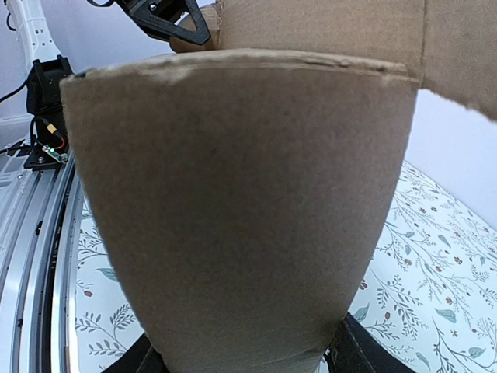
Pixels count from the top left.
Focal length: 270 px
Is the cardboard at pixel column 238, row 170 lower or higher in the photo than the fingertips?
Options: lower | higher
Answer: higher
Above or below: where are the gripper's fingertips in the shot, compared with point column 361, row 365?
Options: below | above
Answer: above
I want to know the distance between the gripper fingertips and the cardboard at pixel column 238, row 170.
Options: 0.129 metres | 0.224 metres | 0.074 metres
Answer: 0.074 metres
